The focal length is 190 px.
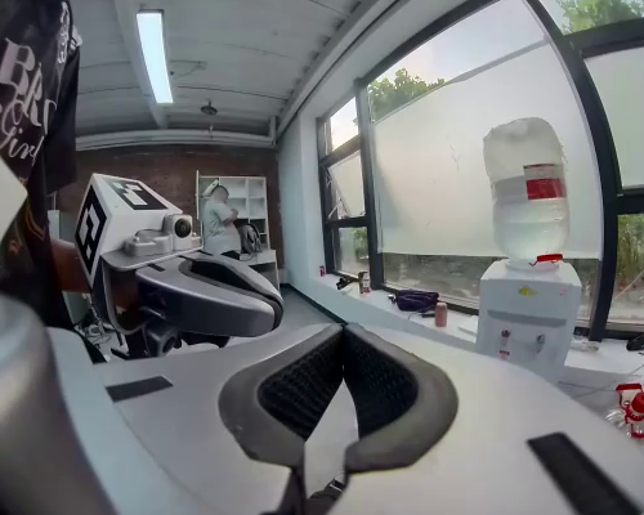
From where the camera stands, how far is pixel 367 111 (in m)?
1.61

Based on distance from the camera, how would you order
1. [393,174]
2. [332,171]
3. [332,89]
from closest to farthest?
[393,174] → [332,89] → [332,171]

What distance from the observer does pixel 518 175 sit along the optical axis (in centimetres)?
37.0

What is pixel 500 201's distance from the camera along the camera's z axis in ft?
1.48

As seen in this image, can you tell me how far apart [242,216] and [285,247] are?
0.87 meters

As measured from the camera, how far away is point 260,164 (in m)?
3.09

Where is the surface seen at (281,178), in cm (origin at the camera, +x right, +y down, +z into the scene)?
(-71.4, -133.6, 314.1)

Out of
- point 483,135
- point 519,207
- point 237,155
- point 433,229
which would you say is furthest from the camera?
point 237,155

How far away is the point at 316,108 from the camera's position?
214.7 cm

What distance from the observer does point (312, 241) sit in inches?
102.06

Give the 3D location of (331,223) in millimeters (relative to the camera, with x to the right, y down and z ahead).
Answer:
(123, -445, 2512)

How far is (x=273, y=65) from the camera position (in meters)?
1.58

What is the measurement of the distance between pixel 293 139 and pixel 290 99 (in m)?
0.58

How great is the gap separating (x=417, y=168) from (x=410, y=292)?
98.7cm

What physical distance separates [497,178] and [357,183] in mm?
1688

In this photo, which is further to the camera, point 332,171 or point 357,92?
point 332,171

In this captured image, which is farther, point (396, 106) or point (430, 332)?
point (396, 106)

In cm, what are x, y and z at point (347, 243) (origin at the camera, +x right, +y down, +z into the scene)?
(31.3, -16.7, 241.0)

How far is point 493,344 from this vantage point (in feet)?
1.63

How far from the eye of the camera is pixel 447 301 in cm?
121.9

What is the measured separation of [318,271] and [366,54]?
2.54 metres

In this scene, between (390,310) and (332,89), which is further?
(332,89)

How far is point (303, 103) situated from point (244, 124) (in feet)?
4.16
